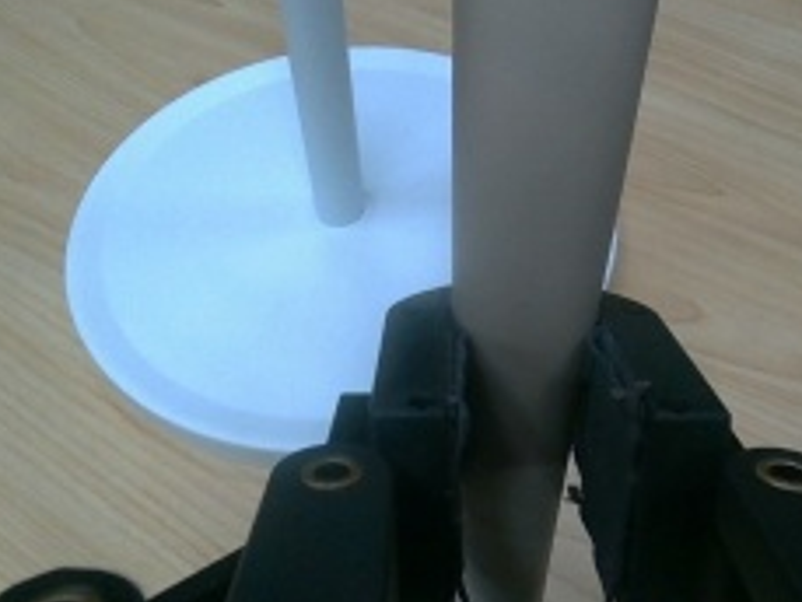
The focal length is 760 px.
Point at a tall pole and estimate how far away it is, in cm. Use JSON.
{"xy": [316, 61], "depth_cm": 24.1}
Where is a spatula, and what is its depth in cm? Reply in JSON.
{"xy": [548, 127], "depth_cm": 7.0}
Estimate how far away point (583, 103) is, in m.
0.069
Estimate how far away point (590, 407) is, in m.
0.090
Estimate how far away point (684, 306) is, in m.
0.278
